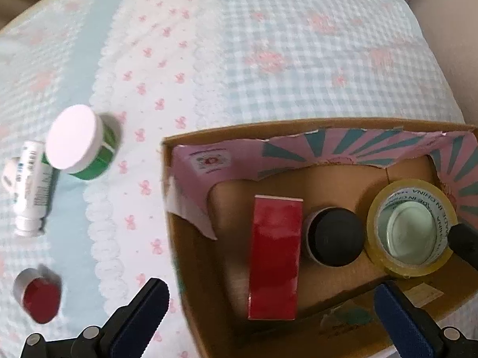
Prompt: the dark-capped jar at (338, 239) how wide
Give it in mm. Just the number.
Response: 49

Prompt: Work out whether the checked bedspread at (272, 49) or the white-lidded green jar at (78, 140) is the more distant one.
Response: checked bedspread

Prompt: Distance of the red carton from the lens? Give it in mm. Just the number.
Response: 184

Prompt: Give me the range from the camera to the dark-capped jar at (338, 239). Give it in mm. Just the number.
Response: 182

